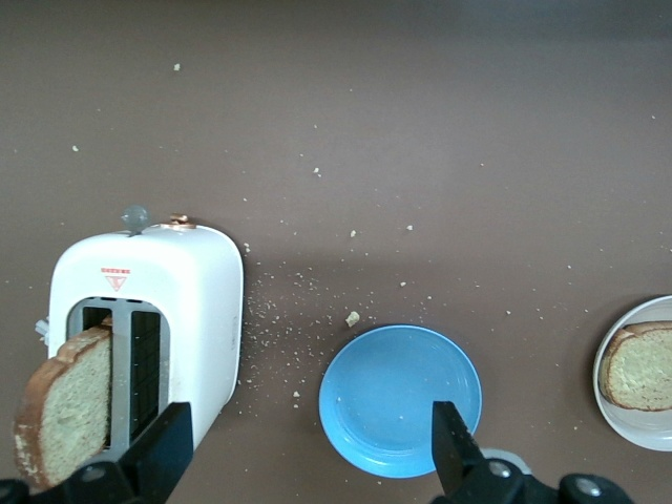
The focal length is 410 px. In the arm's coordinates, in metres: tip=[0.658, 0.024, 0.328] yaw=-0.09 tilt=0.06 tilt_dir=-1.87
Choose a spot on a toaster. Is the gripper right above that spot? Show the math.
Toaster: pixel (200, 303)
Where the gripper would land: (335, 266)
Error right in the image ≈ -0.114 m
Error up in the image ≈ -0.005 m
Image right, in the arm's axes = (cos(yaw), sin(yaw)) = (cos(-0.09), sin(-0.09)) = (0.996, -0.090)
Image up, in the arm's axes = (-sin(yaw), cos(yaw)) = (0.090, 0.996)
Move = error right × image right + error up × image up = -0.114 × (0.996, -0.090) + (-0.005) × (0.090, 0.996) = (-0.114, 0.005) m
Target = tip + move = (0.658, 0.024) + (-0.114, 0.005) = (0.544, 0.029) m
Length of the move = √((-0.114)² + 0.005²) = 0.114 m
Lined up (within 0.02 m)? 0.114 ≥ 0.02, so no
